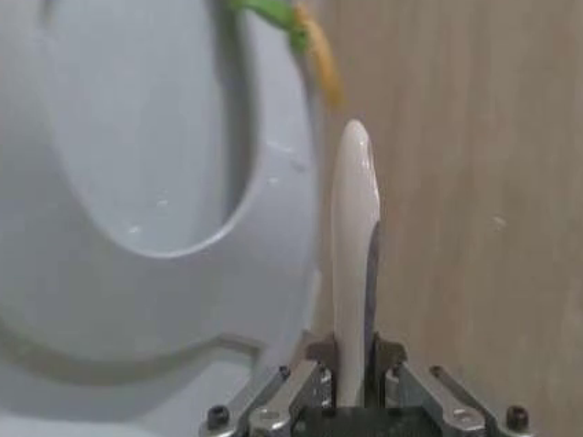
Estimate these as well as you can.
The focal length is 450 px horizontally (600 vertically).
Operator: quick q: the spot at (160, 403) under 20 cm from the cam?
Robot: no
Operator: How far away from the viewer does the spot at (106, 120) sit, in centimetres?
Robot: 42.0 cm
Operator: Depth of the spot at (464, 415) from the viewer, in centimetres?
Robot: 13.0 cm
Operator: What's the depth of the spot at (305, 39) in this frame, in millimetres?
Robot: 533 mm
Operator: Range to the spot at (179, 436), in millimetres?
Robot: 428 mm
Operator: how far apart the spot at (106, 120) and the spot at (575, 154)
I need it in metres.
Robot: 0.611 m
